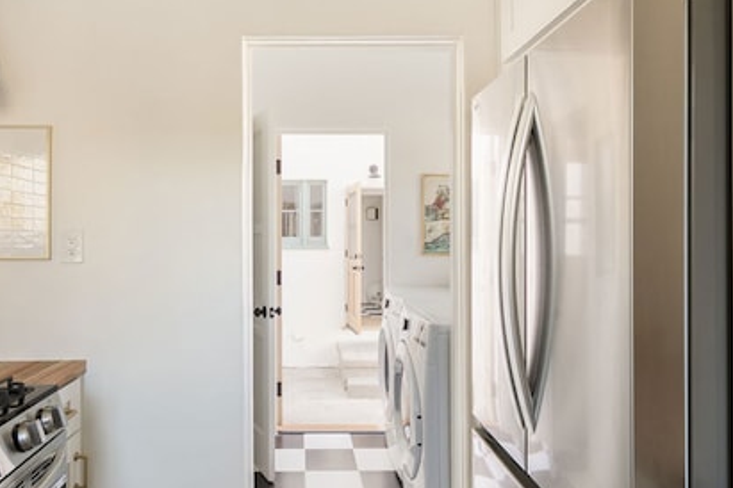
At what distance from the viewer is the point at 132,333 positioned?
6.47ft

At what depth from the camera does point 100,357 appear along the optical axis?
1.96m

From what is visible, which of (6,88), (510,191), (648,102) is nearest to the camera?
(648,102)

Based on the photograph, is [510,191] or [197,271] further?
[197,271]

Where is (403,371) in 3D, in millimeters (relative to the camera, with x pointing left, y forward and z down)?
(-165, 2660, 602)

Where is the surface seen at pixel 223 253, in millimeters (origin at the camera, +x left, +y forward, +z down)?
(541, 2014, 36)

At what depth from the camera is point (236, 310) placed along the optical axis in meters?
2.02

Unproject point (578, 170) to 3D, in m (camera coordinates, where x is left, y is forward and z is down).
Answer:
(-0.38, 1.07, -0.14)

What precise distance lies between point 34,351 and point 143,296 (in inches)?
18.0

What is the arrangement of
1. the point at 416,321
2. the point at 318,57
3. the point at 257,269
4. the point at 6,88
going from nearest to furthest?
the point at 6,88
the point at 416,321
the point at 257,269
the point at 318,57

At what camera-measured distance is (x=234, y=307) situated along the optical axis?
2.02 metres

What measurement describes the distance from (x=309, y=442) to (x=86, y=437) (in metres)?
1.90

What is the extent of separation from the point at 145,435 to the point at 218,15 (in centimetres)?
160

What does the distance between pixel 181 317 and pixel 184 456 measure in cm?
52

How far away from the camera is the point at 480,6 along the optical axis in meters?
2.08

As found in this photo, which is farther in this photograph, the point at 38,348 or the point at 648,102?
the point at 38,348

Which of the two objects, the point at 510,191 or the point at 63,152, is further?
the point at 63,152

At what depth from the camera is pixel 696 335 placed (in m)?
0.93

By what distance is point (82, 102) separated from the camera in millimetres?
1936

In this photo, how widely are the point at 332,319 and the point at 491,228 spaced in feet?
16.6

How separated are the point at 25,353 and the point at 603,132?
6.59 ft

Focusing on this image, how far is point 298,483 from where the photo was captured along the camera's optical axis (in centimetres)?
301

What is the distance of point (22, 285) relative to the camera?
1.92 m
